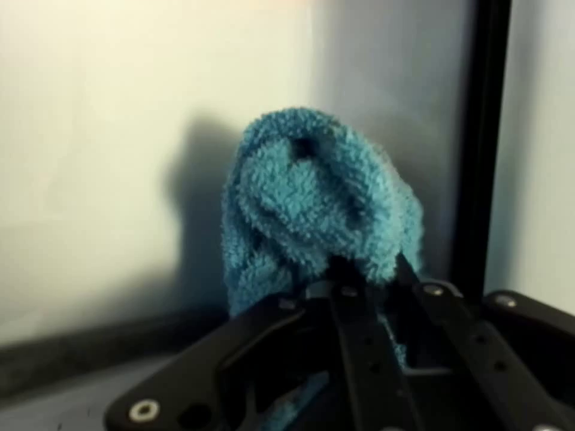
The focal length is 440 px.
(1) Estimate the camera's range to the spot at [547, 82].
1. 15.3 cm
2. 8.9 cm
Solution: 1. 15.3 cm
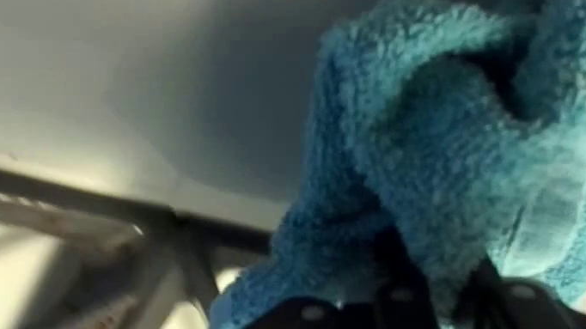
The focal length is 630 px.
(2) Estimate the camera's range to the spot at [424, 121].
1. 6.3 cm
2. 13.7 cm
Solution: 2. 13.7 cm
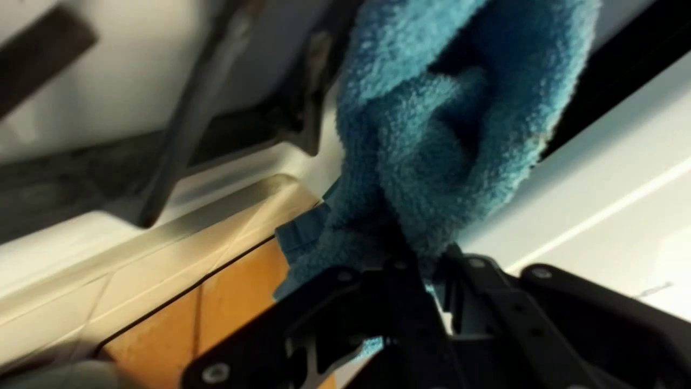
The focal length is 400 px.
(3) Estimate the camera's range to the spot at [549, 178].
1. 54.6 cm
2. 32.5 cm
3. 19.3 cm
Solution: 3. 19.3 cm
